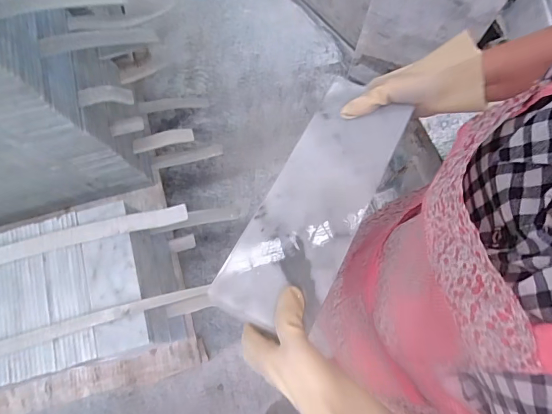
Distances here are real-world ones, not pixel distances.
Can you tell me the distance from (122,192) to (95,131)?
27.8 centimetres

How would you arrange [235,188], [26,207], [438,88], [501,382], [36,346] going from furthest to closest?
[235,188] > [26,207] > [36,346] > [438,88] > [501,382]

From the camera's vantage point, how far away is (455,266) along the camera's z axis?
0.830 feet

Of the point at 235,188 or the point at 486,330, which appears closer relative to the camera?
the point at 486,330

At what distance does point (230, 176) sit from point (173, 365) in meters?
0.650

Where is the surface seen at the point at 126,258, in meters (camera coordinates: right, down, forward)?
(-0.308, 0.106, 0.776)

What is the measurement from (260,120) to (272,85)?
0.155 m

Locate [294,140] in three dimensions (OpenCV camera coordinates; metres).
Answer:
(0.062, -0.228, 1.345)

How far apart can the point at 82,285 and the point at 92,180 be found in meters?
0.298

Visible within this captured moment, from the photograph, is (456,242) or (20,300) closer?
(456,242)

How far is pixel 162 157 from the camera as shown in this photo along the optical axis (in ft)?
3.515

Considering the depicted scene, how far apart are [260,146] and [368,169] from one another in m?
0.959

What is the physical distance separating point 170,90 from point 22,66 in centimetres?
84.7

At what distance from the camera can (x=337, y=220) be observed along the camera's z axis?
1.298 ft

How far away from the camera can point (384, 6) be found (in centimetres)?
113.5

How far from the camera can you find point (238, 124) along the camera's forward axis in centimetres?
138.3

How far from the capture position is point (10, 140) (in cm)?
70.8

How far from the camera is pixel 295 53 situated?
148.3cm

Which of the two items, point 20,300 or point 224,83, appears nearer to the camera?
point 20,300

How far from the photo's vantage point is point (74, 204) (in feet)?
3.320

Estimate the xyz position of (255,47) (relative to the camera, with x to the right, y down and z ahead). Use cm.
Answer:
(-7.9, -59.9, 148.5)

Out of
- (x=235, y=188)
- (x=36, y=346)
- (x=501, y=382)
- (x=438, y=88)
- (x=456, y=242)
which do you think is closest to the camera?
(x=501, y=382)

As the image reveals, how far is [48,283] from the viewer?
754 millimetres
